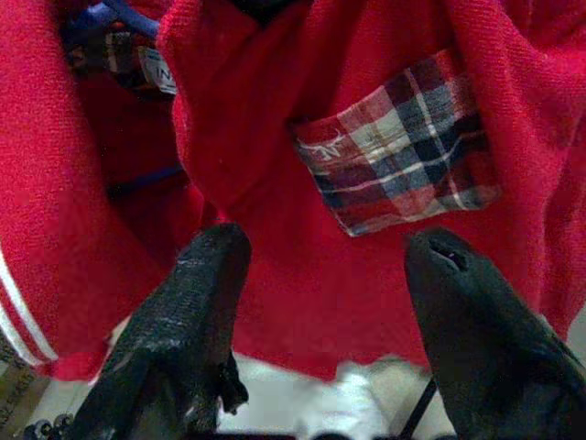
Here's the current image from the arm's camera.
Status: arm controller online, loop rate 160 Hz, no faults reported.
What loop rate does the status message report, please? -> 160 Hz
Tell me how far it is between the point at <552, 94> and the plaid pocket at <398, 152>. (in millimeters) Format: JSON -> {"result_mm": 53}
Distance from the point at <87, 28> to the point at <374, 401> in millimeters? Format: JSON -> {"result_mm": 667}
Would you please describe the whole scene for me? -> A red garment with a plaid chest pocket fills most of the view, and part of a blue hanger shows near its collar at the upper left. Two dark gripper fingers reach in from the bottom, and white stripes are visible on the fabric at the left edge. Behind the lower part of the garment is a pale, cluttered background.
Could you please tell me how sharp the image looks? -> Somewhat grainy and soft
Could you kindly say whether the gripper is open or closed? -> It is open.
